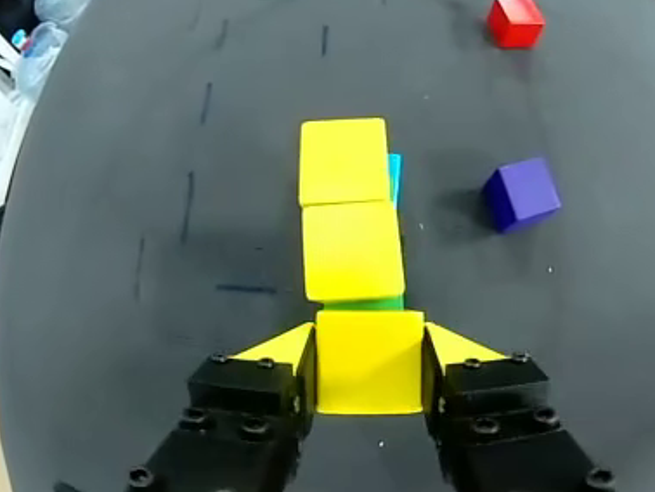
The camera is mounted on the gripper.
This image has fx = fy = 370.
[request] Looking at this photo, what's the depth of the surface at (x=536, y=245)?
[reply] 19.1 centimeters.
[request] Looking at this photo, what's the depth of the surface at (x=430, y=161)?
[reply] 20.9 centimeters.
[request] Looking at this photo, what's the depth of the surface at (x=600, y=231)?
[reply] 18.7 centimeters.
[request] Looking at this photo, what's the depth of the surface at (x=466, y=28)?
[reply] 22.7 centimeters.
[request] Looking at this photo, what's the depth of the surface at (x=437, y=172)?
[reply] 20.7 centimeters.
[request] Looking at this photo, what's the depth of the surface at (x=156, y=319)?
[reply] 20.9 centimeters.
